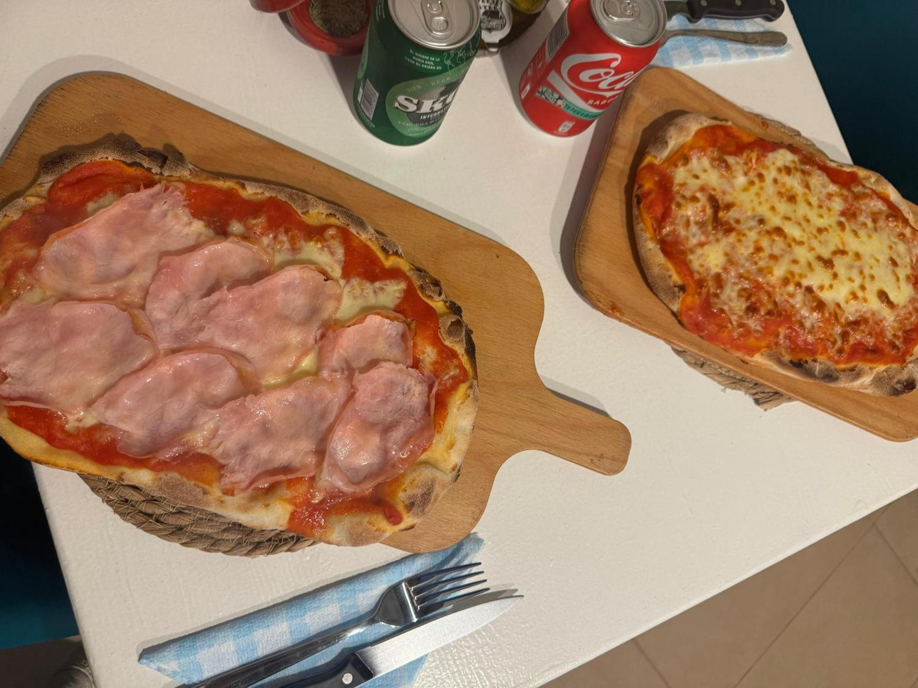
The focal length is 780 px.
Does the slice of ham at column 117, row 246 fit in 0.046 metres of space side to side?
no
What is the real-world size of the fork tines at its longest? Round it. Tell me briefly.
Probably 0.05 metres.
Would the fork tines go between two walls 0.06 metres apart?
yes
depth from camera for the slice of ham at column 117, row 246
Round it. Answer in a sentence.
It's 0.48 metres away.
